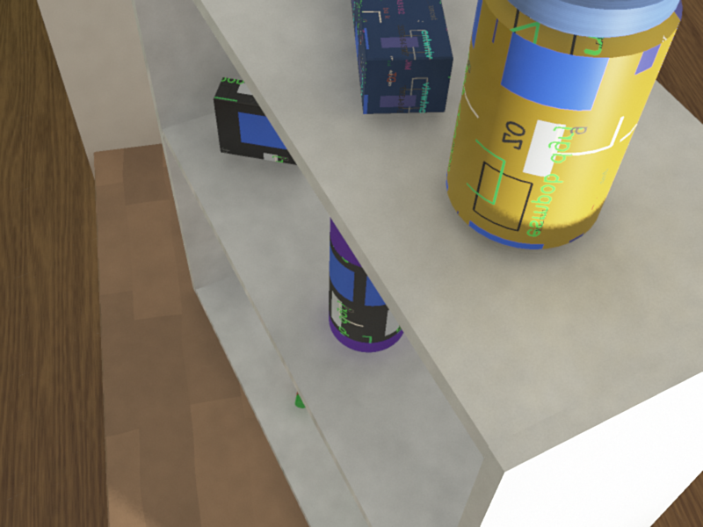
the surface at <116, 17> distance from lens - 101.7 centimetres
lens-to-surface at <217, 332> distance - 100.0 centimetres
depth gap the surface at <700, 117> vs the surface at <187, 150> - 177.5 centimetres
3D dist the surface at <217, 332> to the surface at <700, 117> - 206.7 centimetres
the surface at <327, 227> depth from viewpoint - 74.8 centimetres
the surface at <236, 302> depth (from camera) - 102.6 centimetres
